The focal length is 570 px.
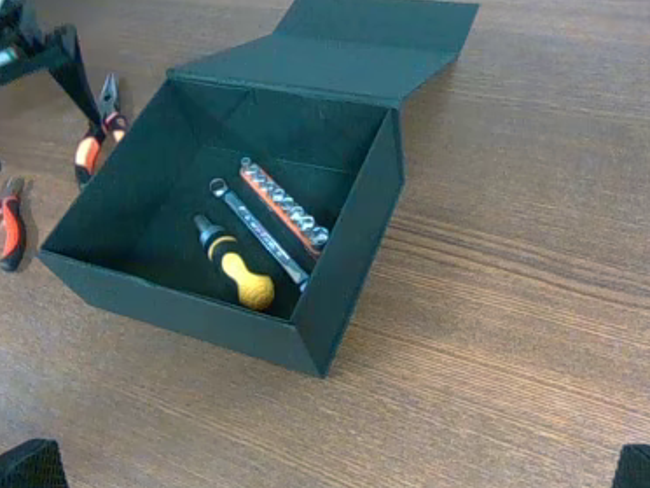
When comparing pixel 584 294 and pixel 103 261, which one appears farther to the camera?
pixel 103 261

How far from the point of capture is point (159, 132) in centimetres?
47.1

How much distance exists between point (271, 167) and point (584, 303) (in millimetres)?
275

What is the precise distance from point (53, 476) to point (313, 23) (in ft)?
1.942

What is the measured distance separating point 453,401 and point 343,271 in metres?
0.109

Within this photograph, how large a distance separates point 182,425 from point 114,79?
39.5 cm

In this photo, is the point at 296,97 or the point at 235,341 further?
the point at 296,97

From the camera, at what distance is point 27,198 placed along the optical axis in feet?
1.768

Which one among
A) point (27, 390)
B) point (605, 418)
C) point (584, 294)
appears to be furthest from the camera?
point (27, 390)

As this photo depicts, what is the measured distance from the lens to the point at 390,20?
0.596 m

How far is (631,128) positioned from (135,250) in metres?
0.420

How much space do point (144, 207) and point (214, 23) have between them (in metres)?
0.279

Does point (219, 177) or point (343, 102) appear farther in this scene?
point (219, 177)

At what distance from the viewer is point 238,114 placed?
1.557 ft

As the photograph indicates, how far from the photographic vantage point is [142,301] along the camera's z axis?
14.96 inches

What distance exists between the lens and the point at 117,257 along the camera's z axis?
460mm

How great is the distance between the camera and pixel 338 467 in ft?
1.140

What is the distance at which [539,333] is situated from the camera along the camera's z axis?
374 millimetres

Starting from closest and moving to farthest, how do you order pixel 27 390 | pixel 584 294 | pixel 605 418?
pixel 605 418 → pixel 584 294 → pixel 27 390

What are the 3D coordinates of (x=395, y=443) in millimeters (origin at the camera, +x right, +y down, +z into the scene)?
(45, 125, 350)

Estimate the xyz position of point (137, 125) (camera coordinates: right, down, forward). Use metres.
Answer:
(-0.145, -0.092, 0.445)

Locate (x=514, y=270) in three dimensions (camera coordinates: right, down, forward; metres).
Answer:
(0.137, 0.019, 0.404)

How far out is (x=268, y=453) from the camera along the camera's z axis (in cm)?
36.1
